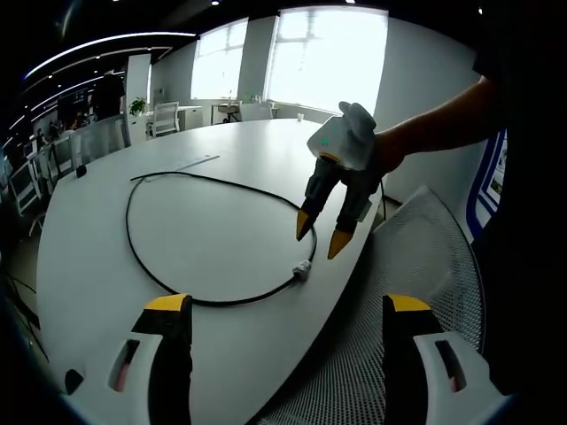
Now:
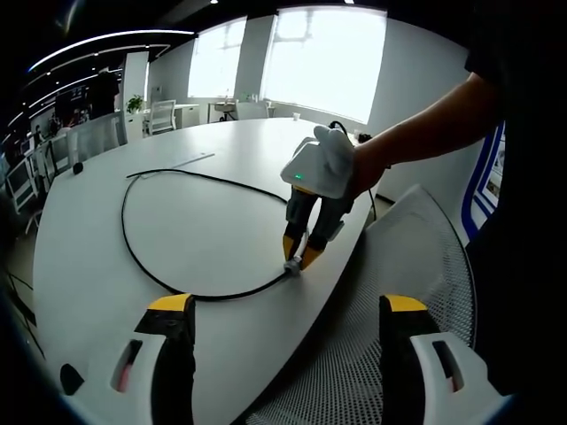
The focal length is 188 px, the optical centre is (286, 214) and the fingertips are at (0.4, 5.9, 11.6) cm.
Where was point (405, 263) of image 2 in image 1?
[413, 266]
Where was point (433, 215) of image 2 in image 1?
[440, 215]
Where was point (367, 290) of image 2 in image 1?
[375, 295]
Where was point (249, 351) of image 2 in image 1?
[255, 356]
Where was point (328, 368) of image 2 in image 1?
[337, 371]
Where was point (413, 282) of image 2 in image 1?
[420, 285]
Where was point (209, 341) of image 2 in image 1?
[214, 347]
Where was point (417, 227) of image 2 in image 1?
[424, 229]
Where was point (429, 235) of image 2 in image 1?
[436, 236]
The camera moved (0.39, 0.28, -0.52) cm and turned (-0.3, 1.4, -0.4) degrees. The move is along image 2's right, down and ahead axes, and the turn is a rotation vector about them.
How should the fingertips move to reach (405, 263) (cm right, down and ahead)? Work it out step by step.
In image 1: (413, 266)
Lens distortion: too large to triangulate
Estimated depth: about 23.3 cm
Right of the camera: about 17.7 cm
Down from the camera: about 7.3 cm
From the fingertips = (right, down, depth) - fingertips = (17.7, 7.3, 23.3) - (0.4, 5.9, 11.6) = (17.3, 1.4, 11.7) cm
Between the fingers? no
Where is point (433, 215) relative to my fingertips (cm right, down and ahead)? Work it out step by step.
In image 1: (440, 215)
Lens distortion: too large to triangulate
Estimated depth: about 22.9 cm
Right of the camera: about 23.2 cm
Down from the camera: about 0.2 cm
From the fingertips = (right, down, depth) - fingertips = (23.2, 0.2, 22.9) - (0.4, 5.9, 11.6) = (22.8, -5.7, 11.3) cm
Between the fingers? no
